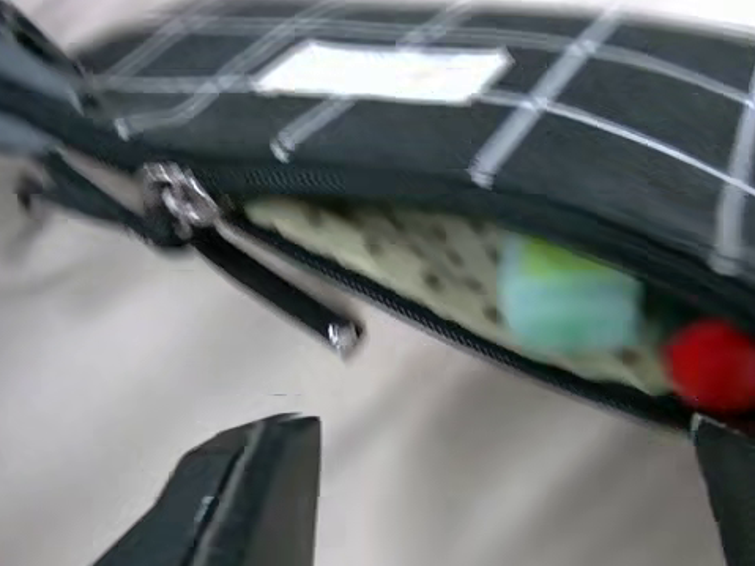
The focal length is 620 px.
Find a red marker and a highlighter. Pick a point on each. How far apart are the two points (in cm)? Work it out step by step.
Red marker: at (727, 366), depth ~ 9.1 cm
Highlighter: at (568, 300), depth ~ 10.5 cm
Difference in the image plane ~ 2.3 cm
Depth difference = 10.5 - 9.1 = 1.4 cm
Total distance = sqrt(difference in the image plane**2 + depth difference**2) = sqrt(2.3**2 + 1.4**2) = 2.7 cm
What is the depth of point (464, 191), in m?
0.103
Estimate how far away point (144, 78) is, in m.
0.151
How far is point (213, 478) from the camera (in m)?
0.068
